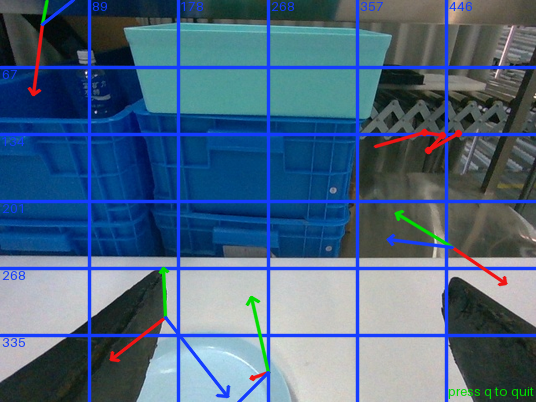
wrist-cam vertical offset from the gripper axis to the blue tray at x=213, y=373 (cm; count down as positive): 25
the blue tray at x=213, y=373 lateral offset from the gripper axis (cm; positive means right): -7
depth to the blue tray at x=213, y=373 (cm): 35
